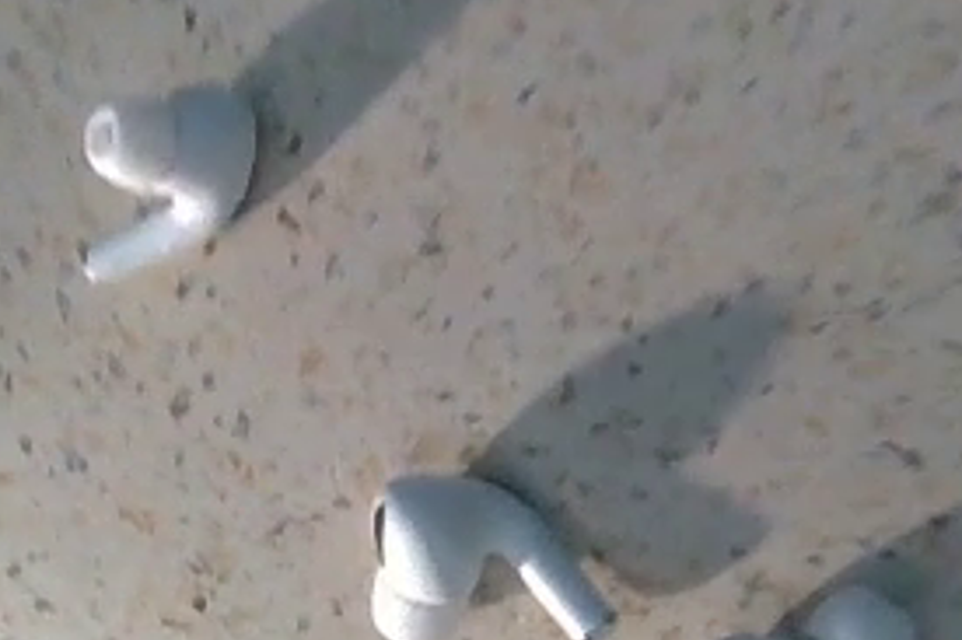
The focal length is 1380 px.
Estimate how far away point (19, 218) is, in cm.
19.9
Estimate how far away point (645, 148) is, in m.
0.173
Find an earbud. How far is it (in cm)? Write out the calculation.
Pixel: (183, 152)
Opposite edges: (110, 183), (250, 183)
Size in pixels = 250 − 110 = 140 px
Actual size ≈ 1.8 cm
Distance from the camera = focal length × actual size ÷ size in pixels = 1380 × 1.8 ÷ 140 = 17.7 cm
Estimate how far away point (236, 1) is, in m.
0.189
